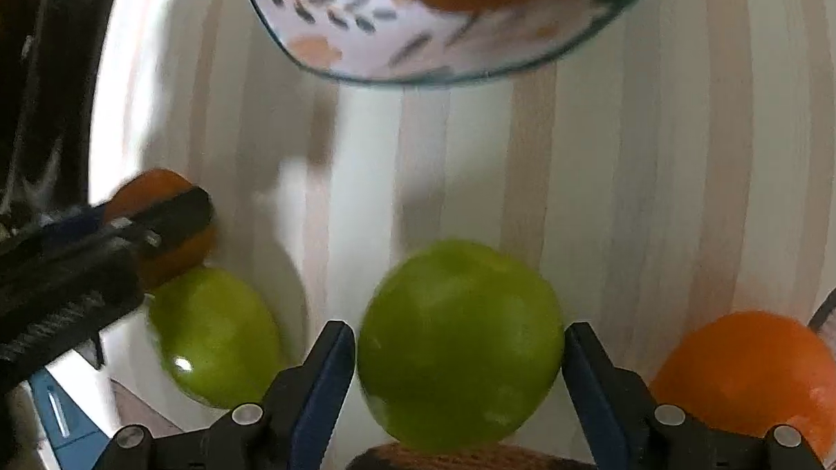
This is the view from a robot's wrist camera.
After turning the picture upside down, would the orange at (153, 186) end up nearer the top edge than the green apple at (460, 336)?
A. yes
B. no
B
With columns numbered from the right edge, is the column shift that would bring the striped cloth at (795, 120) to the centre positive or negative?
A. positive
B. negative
A
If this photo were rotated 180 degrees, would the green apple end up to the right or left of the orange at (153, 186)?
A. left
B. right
A
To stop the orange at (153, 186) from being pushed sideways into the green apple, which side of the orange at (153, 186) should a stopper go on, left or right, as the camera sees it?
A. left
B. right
B
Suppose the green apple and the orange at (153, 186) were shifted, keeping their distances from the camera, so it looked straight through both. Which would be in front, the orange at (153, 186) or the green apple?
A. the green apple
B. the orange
A
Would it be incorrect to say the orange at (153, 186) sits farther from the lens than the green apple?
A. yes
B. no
B
